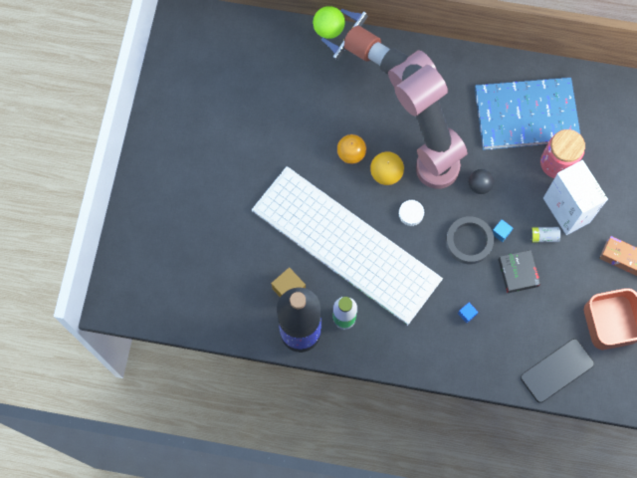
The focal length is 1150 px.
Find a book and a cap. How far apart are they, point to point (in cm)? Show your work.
Book: pixel (525, 112), depth: about 263.4 cm
Cap: pixel (411, 213), depth: about 256.6 cm
Difference across the image: about 35.5 cm
Depth difference = 263.4 - 256.6 = 6.8 cm
Distance = sqrt(difference across the image^2 + depth difference^2) = sqrt(35.5^2 + 6.8^2) = 36.1 cm
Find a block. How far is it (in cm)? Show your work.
Location: (287, 282)
Opposite edges: (277, 294), (297, 276)
Apparent size = sqrt((297 - 277)^2 + (294 - 276)^2) = 27 px
True size: about 5.8 cm
Distance from the camera = focal length * true size / apparent size = 1150 * 5.8 / 27 = 247.0 cm
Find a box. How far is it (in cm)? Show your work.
Location: (519, 271)
Opposite edges: (514, 254), (523, 289)
Apparent size = sqrt((523 - 514)^2 + (289 - 254)^2) = 36 px
True size: about 7.9 cm
Distance from the camera = focal length * true size / apparent size = 1150 * 7.9 / 36 = 252.4 cm
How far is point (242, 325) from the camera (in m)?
2.52
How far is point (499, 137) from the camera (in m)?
2.62
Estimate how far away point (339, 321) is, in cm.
244.2
